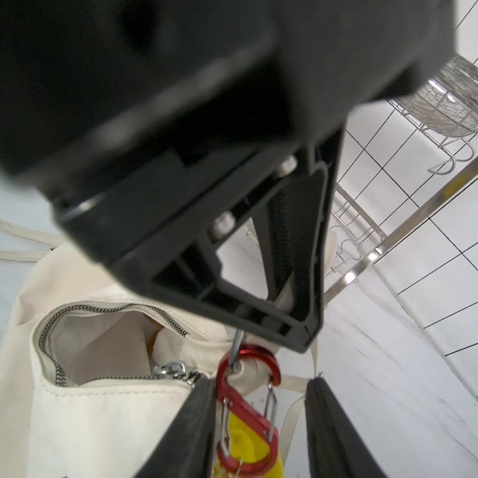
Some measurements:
Question: Which side edge of the image is the bag at (x=82, y=407) close to, right or left?
Answer: left

Question: On which side of the cream strap at (x=23, y=256), left or right as the camera sees it, should a brace go so it doesn't tip when the gripper pushes it sideways?
Answer: left

